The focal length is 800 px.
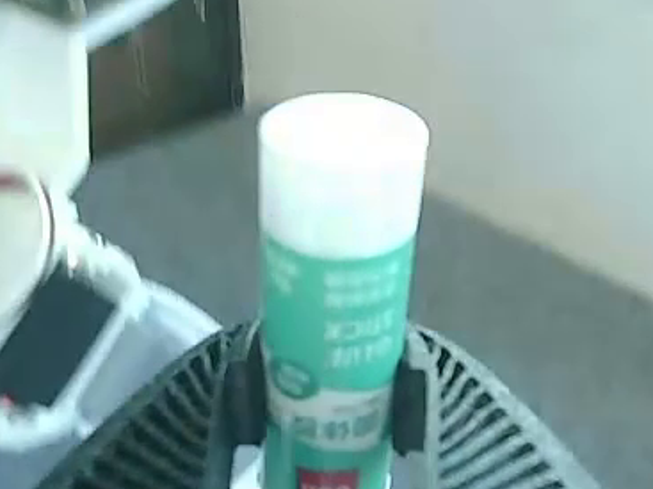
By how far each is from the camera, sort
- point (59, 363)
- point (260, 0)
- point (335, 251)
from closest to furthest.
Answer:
point (335, 251) < point (59, 363) < point (260, 0)

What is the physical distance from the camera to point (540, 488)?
0.091 metres

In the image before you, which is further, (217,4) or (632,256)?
(217,4)

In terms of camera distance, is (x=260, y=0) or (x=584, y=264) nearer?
(x=584, y=264)

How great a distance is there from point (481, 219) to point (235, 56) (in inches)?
14.14

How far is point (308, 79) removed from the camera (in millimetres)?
794

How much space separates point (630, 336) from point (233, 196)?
348mm

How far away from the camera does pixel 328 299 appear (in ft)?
0.351

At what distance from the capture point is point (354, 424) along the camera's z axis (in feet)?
0.389

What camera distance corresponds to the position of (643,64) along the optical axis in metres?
0.502

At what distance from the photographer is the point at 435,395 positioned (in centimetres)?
10.8

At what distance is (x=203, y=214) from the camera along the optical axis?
67.9 centimetres

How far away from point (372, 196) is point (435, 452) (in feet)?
0.105

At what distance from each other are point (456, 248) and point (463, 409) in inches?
20.86

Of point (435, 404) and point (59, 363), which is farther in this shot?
point (59, 363)

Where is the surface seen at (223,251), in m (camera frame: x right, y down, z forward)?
(-0.080, 0.005, 0.629)

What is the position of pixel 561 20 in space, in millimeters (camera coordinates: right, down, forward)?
(161, -154, 534)

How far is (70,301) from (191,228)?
1.553ft

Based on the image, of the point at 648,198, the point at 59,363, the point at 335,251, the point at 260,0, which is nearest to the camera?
the point at 335,251

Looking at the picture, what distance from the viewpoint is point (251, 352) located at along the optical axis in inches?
4.67

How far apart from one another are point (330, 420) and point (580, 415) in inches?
15.40

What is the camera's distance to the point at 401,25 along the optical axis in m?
0.658

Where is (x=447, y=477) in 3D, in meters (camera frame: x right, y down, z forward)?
(0.014, 0.027, 0.094)
